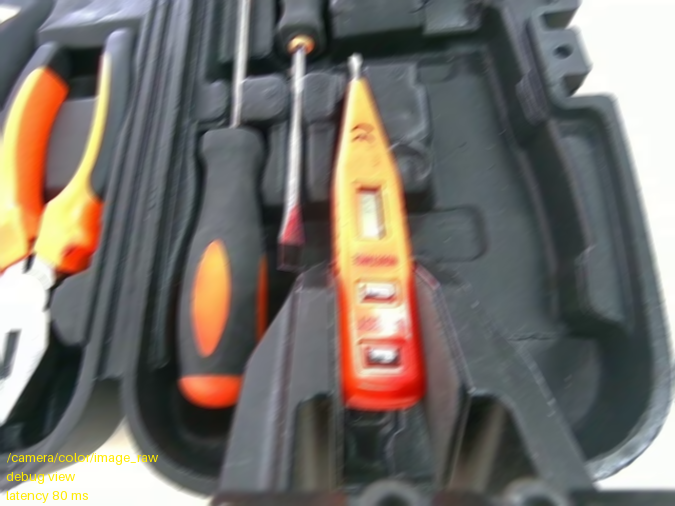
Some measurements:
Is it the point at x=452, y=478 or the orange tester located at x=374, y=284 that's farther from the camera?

orange tester located at x=374, y=284

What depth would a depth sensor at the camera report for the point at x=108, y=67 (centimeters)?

15.5

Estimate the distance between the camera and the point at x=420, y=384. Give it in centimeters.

7.7

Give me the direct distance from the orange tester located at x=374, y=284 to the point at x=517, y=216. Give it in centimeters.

7.3

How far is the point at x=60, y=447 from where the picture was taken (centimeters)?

11.0

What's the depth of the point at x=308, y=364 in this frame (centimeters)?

6.4

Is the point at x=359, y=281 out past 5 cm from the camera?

yes

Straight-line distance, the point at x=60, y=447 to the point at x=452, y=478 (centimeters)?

10.4

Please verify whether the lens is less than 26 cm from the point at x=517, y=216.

yes

